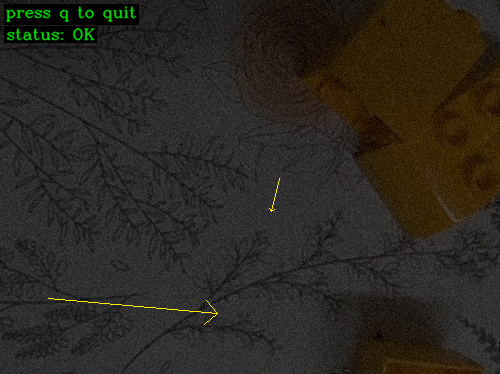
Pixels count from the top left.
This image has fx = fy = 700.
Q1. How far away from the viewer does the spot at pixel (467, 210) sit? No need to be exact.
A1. 21cm.

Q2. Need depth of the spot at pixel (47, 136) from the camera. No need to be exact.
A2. 21cm.

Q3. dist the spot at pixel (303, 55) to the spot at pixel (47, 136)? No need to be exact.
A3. 8cm.

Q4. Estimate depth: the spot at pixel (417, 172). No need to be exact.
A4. 21cm.

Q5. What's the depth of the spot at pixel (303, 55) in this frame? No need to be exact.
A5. 22cm.

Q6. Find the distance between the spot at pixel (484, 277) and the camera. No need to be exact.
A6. 24cm.

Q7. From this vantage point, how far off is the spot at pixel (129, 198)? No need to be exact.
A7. 21cm.

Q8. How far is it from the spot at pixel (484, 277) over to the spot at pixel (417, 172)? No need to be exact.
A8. 5cm.

